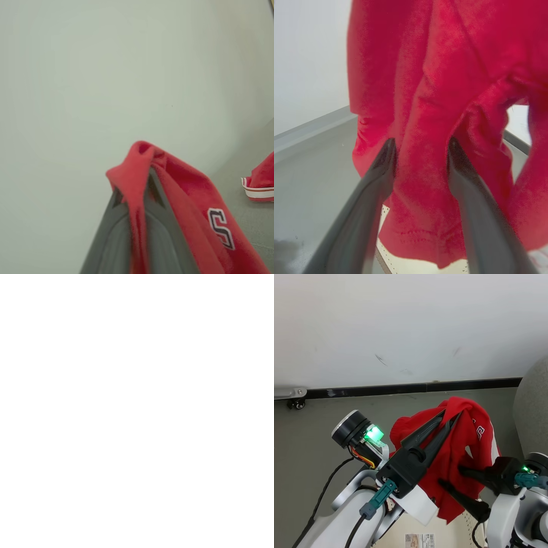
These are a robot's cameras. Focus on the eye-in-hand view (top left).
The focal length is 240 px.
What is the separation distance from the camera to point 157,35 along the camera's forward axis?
0.98 meters

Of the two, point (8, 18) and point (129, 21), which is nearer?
point (8, 18)

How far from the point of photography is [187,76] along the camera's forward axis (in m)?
1.06

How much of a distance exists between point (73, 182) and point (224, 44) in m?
1.07

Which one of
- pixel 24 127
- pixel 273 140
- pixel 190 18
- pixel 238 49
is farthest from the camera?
pixel 238 49

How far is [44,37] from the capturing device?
0.71 metres

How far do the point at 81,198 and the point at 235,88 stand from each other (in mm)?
1010

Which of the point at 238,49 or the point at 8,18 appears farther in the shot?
the point at 238,49

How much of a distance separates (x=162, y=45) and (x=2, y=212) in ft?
2.74

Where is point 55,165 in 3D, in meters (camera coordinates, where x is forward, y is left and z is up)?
(0.698, 0.241, -0.085)

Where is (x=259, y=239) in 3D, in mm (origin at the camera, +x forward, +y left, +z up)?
(447, -239, -202)

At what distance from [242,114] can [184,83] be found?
45.3cm

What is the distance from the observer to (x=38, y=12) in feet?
2.33

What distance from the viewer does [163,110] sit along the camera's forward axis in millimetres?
958

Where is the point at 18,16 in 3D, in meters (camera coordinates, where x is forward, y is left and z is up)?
(0.675, 0.344, 0.349)

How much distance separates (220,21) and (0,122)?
118.8 cm

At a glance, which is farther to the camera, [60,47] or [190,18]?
[190,18]

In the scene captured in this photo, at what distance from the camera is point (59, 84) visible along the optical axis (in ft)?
2.38

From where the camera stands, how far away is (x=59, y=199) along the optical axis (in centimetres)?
69.4

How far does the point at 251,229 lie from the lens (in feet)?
1.55

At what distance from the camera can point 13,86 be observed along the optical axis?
65.2 centimetres

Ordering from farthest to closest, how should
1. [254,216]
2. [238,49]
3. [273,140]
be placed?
[238,49], [273,140], [254,216]

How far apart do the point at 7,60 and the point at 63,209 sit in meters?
0.45
